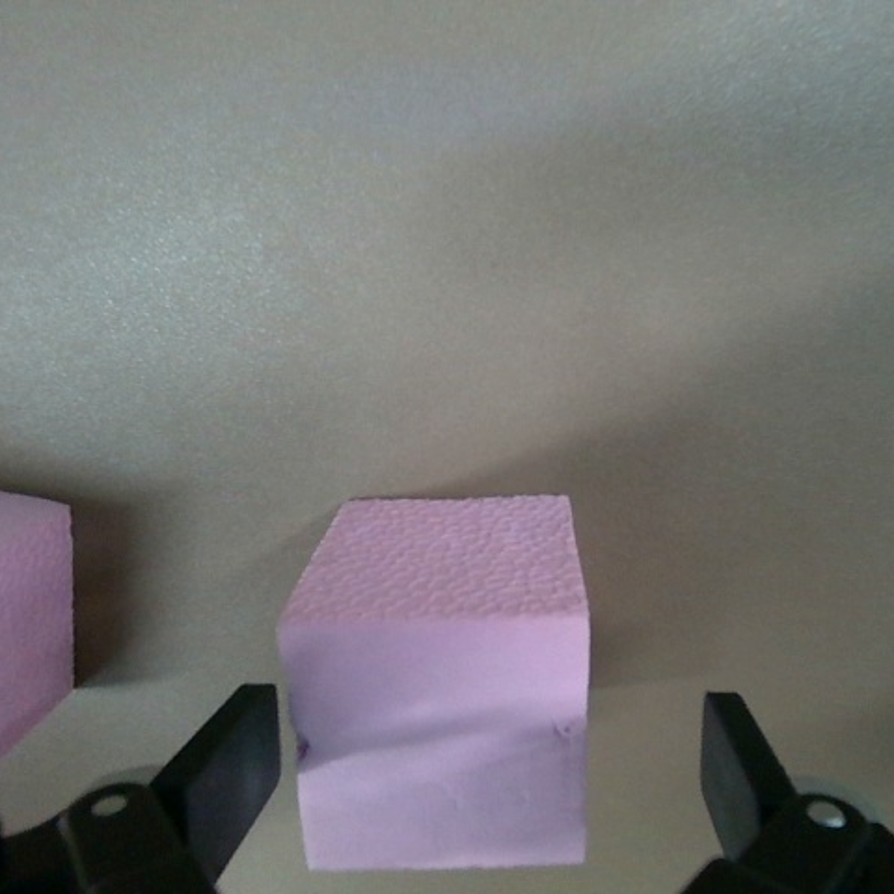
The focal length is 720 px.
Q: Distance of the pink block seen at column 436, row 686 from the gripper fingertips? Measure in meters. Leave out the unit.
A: 0.032
